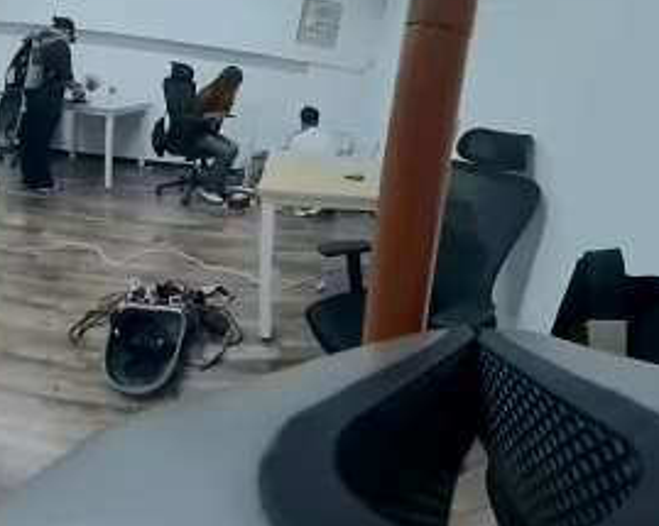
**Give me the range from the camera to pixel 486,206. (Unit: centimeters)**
128.4

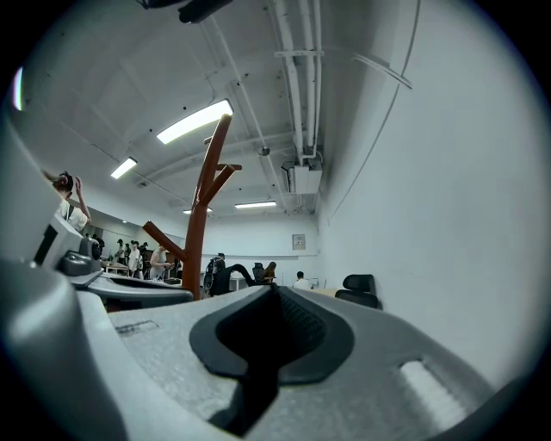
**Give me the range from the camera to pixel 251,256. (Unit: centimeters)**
474.7

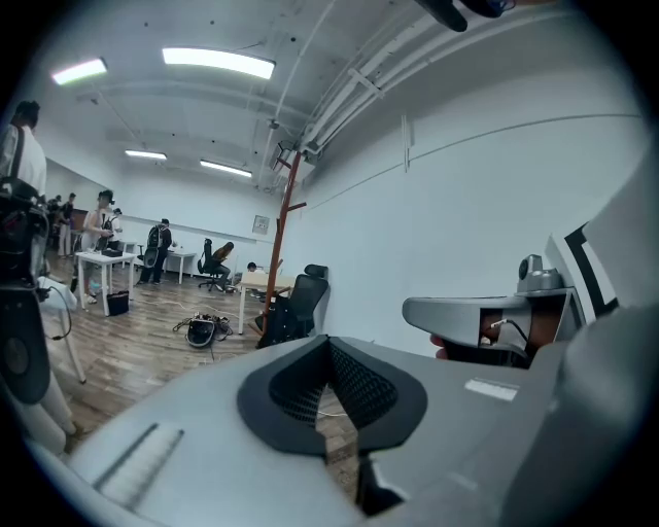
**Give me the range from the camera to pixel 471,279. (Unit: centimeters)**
67.7

